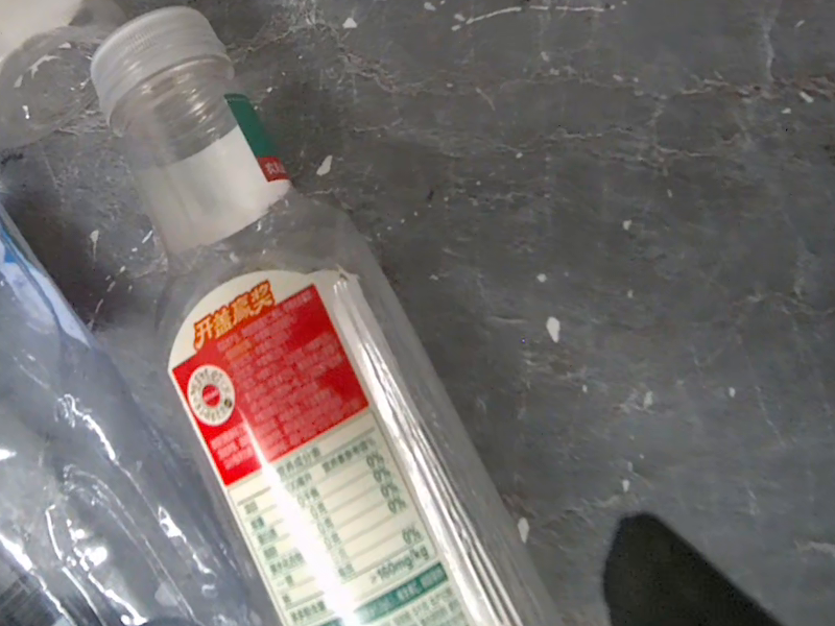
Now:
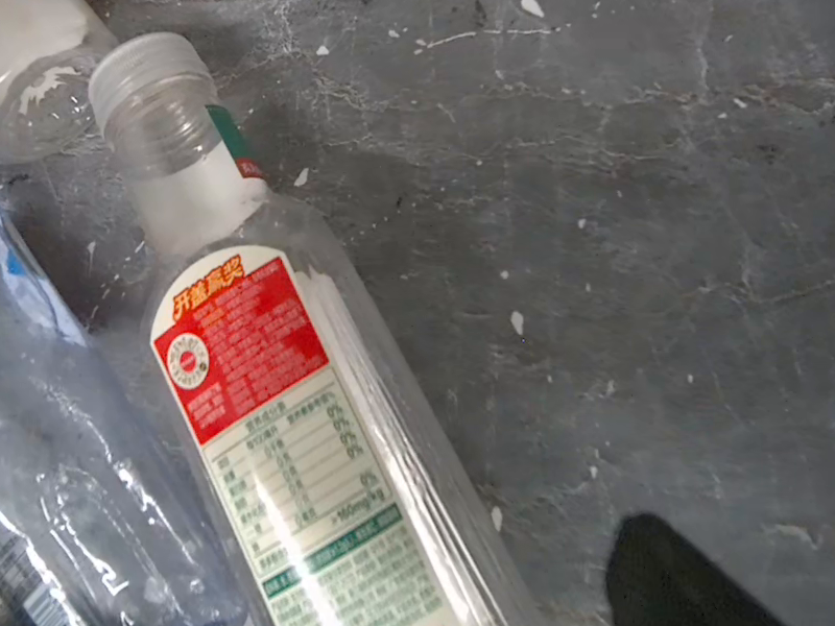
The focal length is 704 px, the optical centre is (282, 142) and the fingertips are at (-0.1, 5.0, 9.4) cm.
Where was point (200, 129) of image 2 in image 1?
[214, 113]
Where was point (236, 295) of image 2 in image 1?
[265, 326]
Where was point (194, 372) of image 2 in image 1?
[218, 408]
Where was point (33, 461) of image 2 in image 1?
[38, 473]
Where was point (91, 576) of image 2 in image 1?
[103, 608]
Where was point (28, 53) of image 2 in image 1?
[22, 31]
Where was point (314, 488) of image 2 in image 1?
[352, 543]
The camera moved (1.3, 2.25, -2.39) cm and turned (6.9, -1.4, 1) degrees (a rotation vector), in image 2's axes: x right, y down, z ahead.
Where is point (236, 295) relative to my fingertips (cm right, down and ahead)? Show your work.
Match in image 1: (265, 326)
Lens distortion: small
Without the rotation = (265, 326) rotated by (-6.9, 1.4, -1) degrees = (286, 420)
Parallax in y = 420 - 295 = 125 px
Pixels from centre = 420 - 142 = 278 px
Depth = (focal length · move down - pixels from centre · move ahead) / parallax = (704 · 2.25 - 278 · (-2.39)) / 125 = (1584 - (-664.42)) / 125 = 2248.42 / 125 = 18.0 cm
Right of the camera ≈ -1.2 cm
Down from the camera ≈ 3.7 cm
Offset = (right, down, depth) - fingertips = (-1.2, 3.7, 18.0) - (-0.1, 5.0, 9.4) = (-1.1, -1.3, 8.6) cm
Would the fingertips close on that exact spot? no
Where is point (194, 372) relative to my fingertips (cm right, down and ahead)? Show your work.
Match in image 1: (218, 408)
Lens distortion: small
Without the rotation = (218, 408) rotated by (-6.9, 1.4, -1) degrees = (238, 510)
Parallax in y = 510 - 372 = 138 px
Pixels from centre = 510 - 142 = 368 px
Depth = (focal length · move down - pixels from centre · move ahead) / parallax = (704 · 2.25 - 368 · (-2.39)) / 138 = (1584 - (-879.52)) / 138 = 2463.52 / 138 = 17.9 cm
Right of the camera ≈ -2.2 cm
Down from the camera ≈ 5.5 cm
Offset = (right, down, depth) - fingertips = (-2.2, 5.5, 17.9) - (-0.1, 5.0, 9.4) = (-2.1, 0.5, 8.5) cm
Would the fingertips close on that exact spot? no
